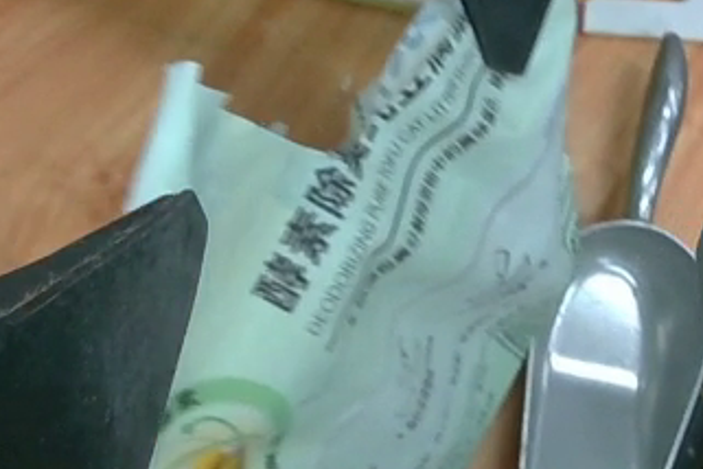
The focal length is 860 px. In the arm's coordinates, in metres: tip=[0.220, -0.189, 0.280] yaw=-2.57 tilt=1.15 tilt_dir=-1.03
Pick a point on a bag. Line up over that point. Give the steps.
Bag: at (375, 307)
Going straight down, the gripper lands at: (426, 277)
Offset right in the picture ≈ -0.015 m
Offset up in the picture ≈ -0.010 m
Picture right, in the arm's axes = (cos(yaw), sin(yaw)) = (cos(-2.57), sin(-2.57)) = (-0.841, -0.541)
Picture up, in the arm's axes = (-sin(yaw), cos(yaw)) = (0.541, -0.841)
Move = offset right · picture right + offset up · picture up = -0.015 · (-0.841, -0.541) + (-0.010) · (0.541, -0.841) = (0.007, 0.017) m
New position = tip + move = (0.220, -0.189) + (0.007, 0.017) = (0.227, -0.172) m
Length of the move = √(0.007² + 0.017²) = 0.018 m
Lined up before the move (within 0.02 m)? 0.018 < 0.02, so yes
